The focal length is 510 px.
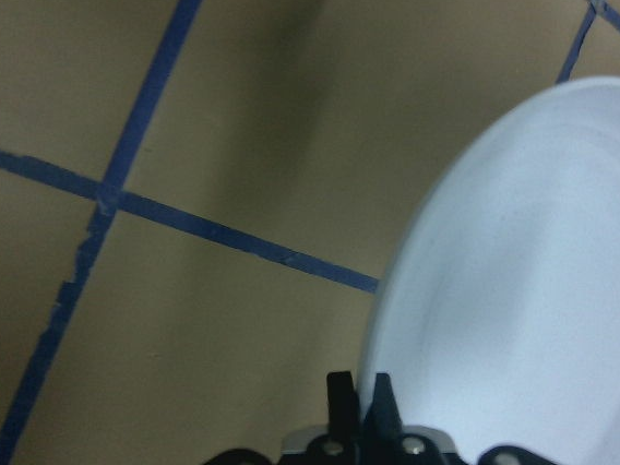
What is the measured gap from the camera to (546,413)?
0.22m

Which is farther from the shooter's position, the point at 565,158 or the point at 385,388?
the point at 565,158

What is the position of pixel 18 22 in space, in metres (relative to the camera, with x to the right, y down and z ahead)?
(-0.127, -0.091, 0.219)

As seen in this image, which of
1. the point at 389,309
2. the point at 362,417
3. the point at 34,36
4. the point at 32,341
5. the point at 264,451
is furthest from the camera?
the point at 264,451

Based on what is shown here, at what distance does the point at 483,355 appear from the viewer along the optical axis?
0.21 meters

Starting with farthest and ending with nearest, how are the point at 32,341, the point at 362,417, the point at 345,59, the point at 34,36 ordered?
1. the point at 345,59
2. the point at 32,341
3. the point at 34,36
4. the point at 362,417

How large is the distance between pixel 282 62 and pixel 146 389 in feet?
0.62

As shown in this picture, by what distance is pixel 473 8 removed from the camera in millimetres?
307

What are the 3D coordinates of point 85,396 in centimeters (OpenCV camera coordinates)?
(-11.6, 8.5, 26.5)

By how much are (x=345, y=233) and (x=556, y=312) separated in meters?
0.13

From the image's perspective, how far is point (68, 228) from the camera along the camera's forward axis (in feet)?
0.80

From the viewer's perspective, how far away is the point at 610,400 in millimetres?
235

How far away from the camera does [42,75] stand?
22.7 cm

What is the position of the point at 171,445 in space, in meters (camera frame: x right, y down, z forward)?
(-0.078, 0.121, 0.289)

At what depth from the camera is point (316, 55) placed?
0.27 metres

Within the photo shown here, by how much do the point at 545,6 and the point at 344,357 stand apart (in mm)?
265

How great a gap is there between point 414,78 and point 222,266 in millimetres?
159

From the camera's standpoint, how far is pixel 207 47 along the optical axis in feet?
0.82

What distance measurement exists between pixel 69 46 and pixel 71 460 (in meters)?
0.21

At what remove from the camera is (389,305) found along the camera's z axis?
0.654 feet

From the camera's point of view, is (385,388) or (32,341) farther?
(32,341)

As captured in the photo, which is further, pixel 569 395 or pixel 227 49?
pixel 227 49

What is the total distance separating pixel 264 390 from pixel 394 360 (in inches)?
5.08
